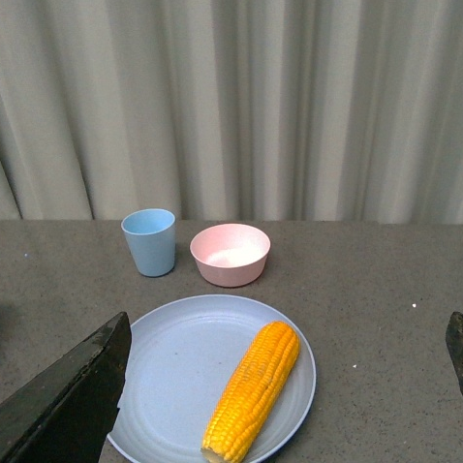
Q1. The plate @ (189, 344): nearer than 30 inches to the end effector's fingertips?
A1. Yes

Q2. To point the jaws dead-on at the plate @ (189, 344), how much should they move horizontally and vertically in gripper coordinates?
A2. Left 3.2 inches, then down 10.8 inches

